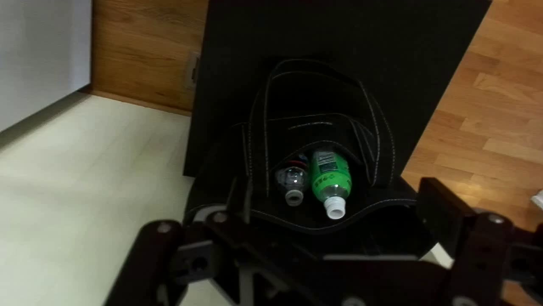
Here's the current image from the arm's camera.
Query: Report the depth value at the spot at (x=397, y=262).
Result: Roughly 9.5 cm.
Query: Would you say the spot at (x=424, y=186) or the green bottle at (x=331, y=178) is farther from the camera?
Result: That would be the green bottle at (x=331, y=178).
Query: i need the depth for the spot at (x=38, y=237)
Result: Somewhere near 56.6 cm.
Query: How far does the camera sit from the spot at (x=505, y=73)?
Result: Its depth is about 113.4 cm.
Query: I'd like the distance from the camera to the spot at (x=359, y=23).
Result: Roughly 62.6 cm.
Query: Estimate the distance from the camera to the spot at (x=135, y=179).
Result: Looks like 78.2 cm.
